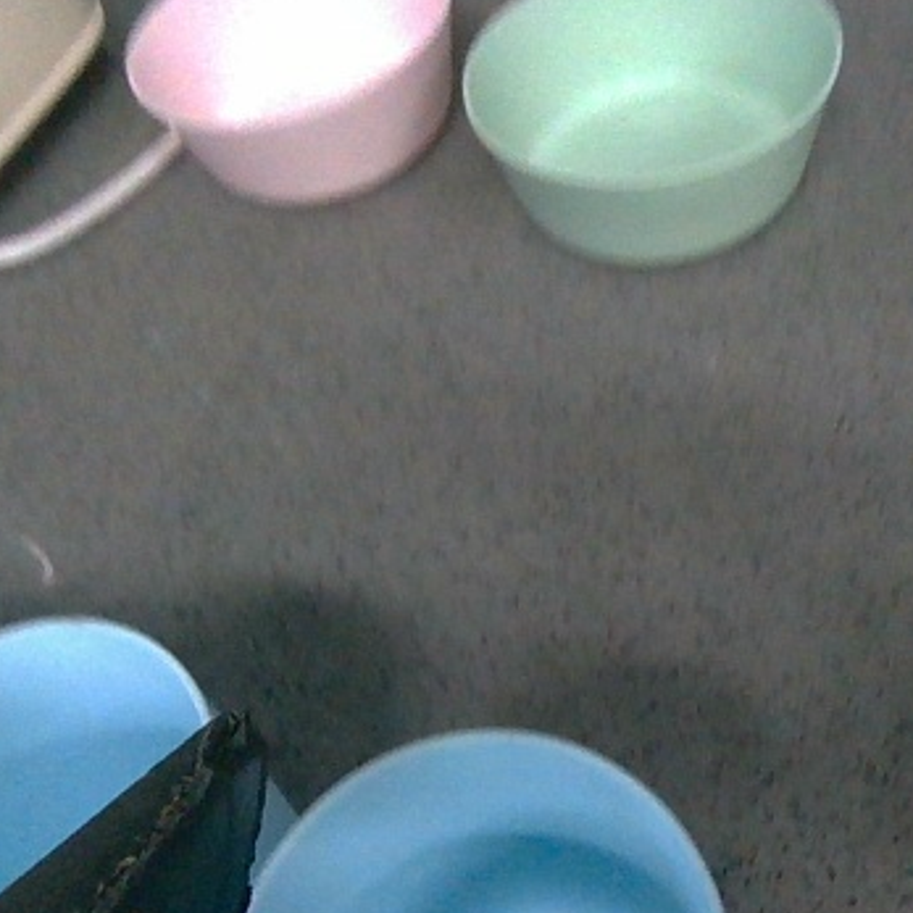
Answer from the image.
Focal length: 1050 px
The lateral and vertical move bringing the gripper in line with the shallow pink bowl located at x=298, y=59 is twelve centimetres to the left and one centimetre up.
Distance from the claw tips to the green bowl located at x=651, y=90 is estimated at thirty-three centimetres.
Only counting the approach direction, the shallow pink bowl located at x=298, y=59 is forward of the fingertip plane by thirty-eight centimetres.
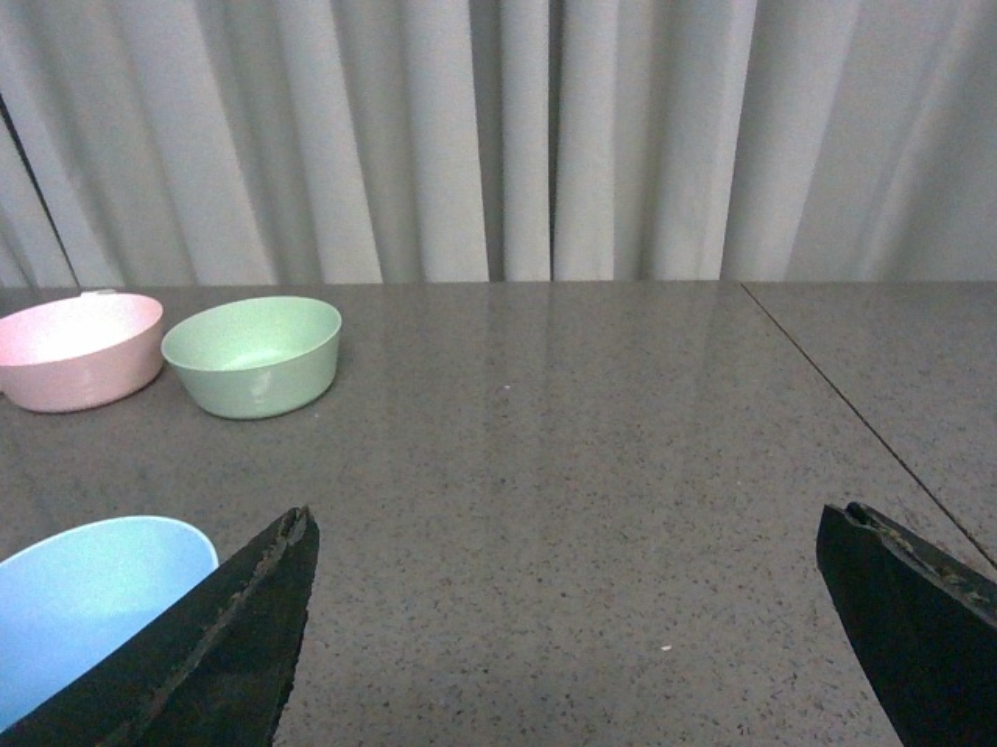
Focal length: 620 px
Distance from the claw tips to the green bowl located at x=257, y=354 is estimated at forty-four centimetres.
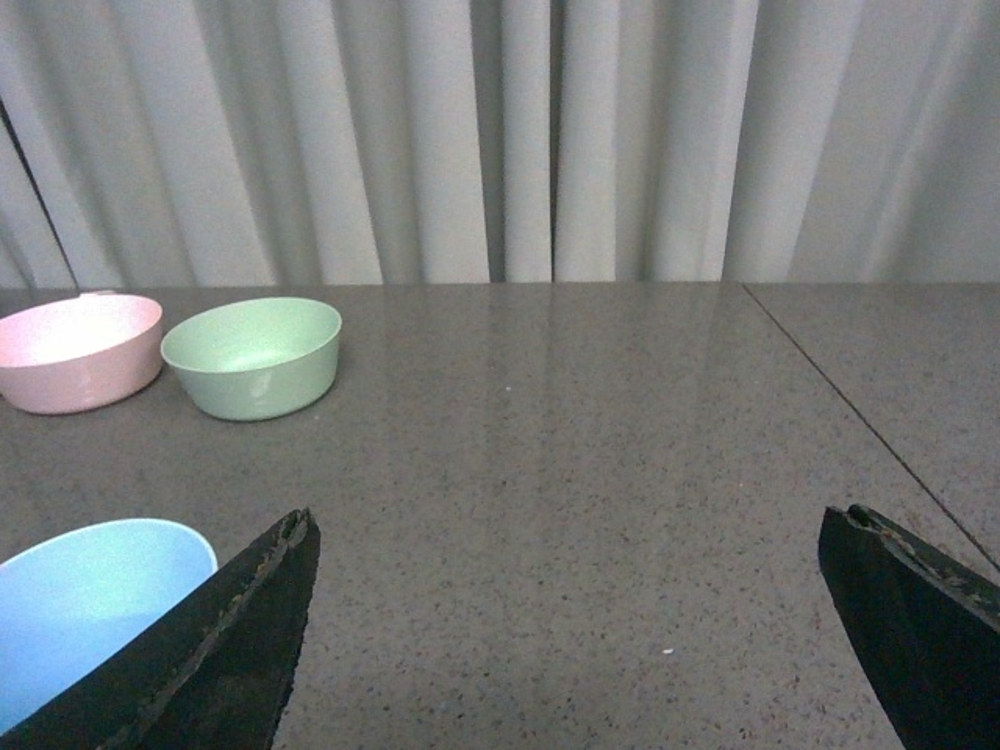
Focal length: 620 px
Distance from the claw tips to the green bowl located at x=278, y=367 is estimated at thirty-three centimetres.
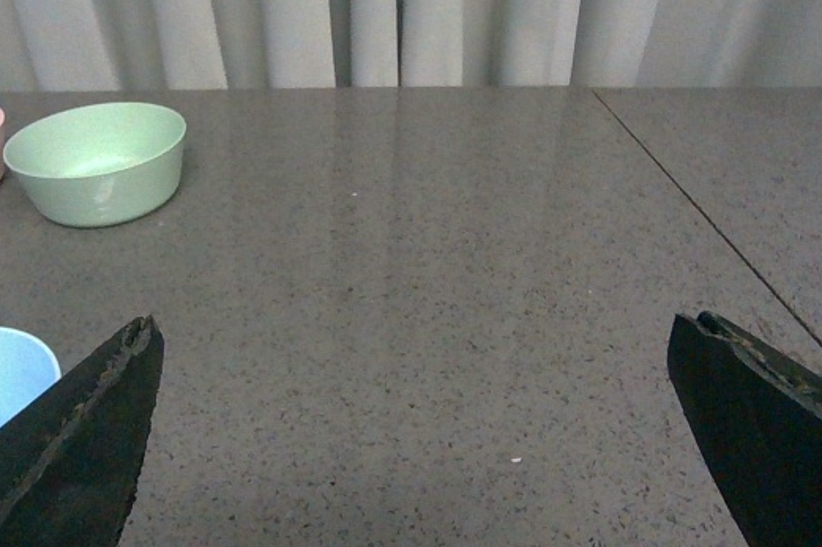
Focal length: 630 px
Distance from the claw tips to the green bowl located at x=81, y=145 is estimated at forty-four centimetres.
